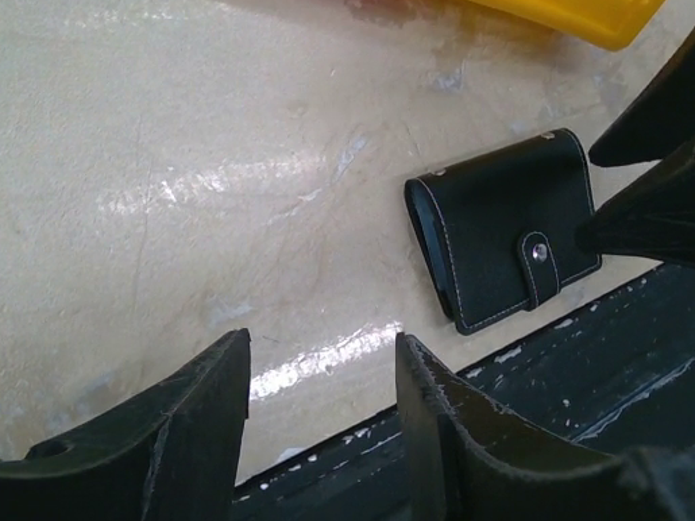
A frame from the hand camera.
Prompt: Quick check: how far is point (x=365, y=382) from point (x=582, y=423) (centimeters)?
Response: 13.8 centimeters

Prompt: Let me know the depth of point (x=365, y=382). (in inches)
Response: 9.5 inches

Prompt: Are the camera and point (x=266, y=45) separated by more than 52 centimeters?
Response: No

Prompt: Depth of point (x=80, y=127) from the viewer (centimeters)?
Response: 19.5 centimeters

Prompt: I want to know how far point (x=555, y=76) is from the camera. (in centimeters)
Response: 29.9 centimeters

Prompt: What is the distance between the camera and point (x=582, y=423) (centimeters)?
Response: 29.2 centimeters

